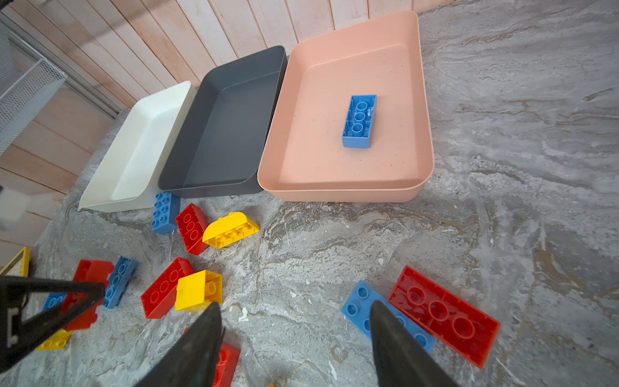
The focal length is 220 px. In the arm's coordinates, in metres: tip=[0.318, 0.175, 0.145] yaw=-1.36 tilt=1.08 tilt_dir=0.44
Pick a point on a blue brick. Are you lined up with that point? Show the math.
Blue brick: pixel (125, 265)
Where the gripper would land if lowered straight down: (347, 323)
Error right in the image ≈ -0.319 m
Error up in the image ≈ 0.078 m
Image right, in the arm's axes = (cos(yaw), sin(yaw)) = (cos(-1.36), sin(-1.36)) = (0.209, -0.978)
Image up, in the arm's axes = (-sin(yaw), cos(yaw)) = (0.978, 0.209)
Move = error right · image right + error up · image up = -0.319 · (0.209, -0.978) + 0.078 · (0.978, 0.209) = (0.010, 0.328) m
Goal = tip + move = (0.318, 0.175) + (0.010, 0.328) = (0.328, 0.503) m
Distance to move = √(0.010² + 0.328²) = 0.328 m
Lined up (within 0.02 m)? 0.328 ≥ 0.02, so no
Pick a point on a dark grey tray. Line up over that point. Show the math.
Dark grey tray: pixel (213, 159)
Where the gripper would land if lowered straight down: (347, 323)
Error right in the image ≈ -0.194 m
Error up in the image ≈ 0.235 m
Image right, in the arm's axes = (cos(yaw), sin(yaw)) = (cos(-1.36), sin(-1.36)) = (0.209, -0.978)
Image up, in the arm's axes = (-sin(yaw), cos(yaw)) = (0.978, 0.209)
Move = error right · image right + error up · image up = -0.194 · (0.209, -0.978) + 0.235 · (0.978, 0.209) = (0.189, 0.239) m
Goal = tip + move = (0.318, 0.175) + (0.189, 0.239) = (0.507, 0.414) m
Distance to move = √(0.189² + 0.239²) = 0.305 m
Lined up already (within 0.02 m)? 0.305 ≥ 0.02, so no
